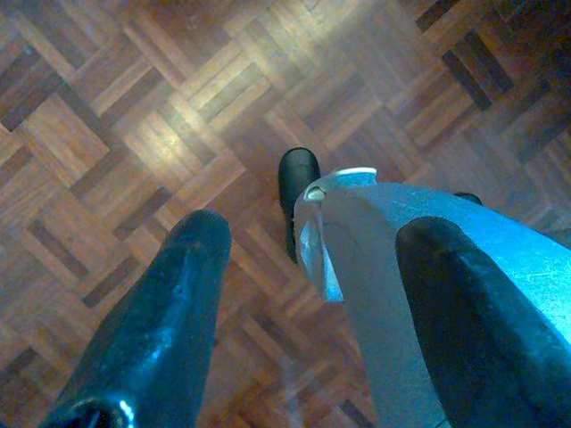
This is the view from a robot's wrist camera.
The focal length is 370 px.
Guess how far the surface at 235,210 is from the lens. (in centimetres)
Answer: 64.8cm
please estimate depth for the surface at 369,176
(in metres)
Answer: 0.292m
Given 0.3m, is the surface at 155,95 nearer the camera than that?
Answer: no
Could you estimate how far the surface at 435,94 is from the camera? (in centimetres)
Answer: 63.7cm
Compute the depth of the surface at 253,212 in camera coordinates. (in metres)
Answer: 0.649m
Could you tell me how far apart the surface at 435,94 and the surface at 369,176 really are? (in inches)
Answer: 17.2in
